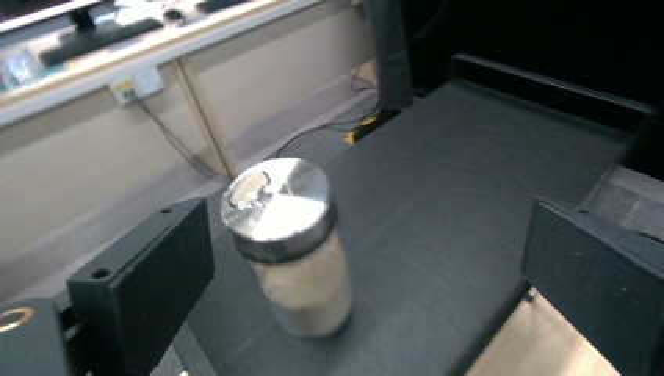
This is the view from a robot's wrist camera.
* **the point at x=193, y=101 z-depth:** 147 centimeters
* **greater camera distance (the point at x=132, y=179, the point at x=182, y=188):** the point at x=182, y=188
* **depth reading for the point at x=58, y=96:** 115 centimeters
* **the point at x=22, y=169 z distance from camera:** 120 centimeters
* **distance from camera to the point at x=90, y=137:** 128 centimeters
